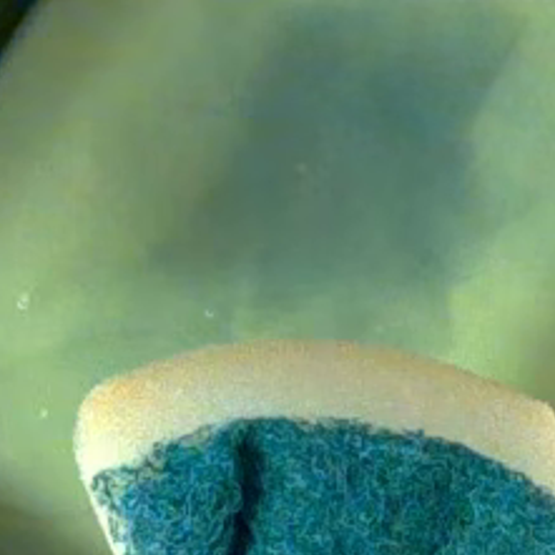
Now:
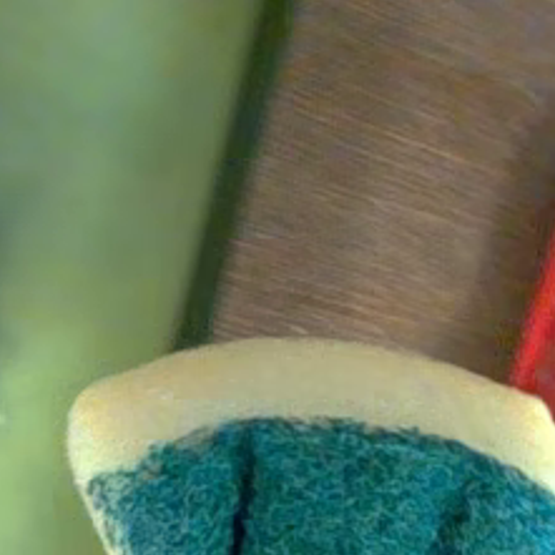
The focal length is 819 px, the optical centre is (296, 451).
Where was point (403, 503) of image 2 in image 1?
moved
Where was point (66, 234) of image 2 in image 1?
[540, 253]
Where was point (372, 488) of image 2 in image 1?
moved
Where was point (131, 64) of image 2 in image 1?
out of view
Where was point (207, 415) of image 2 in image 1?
moved
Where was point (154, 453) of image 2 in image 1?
moved
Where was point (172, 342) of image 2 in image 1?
out of view
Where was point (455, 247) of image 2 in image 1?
out of view
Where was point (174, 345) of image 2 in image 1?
out of view
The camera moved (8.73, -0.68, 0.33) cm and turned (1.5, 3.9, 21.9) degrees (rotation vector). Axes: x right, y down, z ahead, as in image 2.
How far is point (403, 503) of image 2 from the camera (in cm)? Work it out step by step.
Same point in image 1: it moved, so can't triangulate
Estimated depth ≈ 7.8 cm
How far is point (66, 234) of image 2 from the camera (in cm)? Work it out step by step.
Same point in image 1: (540, 253)
Lens distortion: small
Corrected for the turn = (540, 253) rotated by (-1.5, -3.9, -21.9) degrees = (395, 213)
Shift in x = 395 - 66 = 329 px
Pixels from centre = 395 - 296 = 99 px
Depth = (focal length × move right - pixels from centre × move ahead) / shift = (819 × 8.73 - 99 × 0.33) / 329 = (7149.87 - 32.67) / 329 = 7117.2 / 329 = 21.6 cm
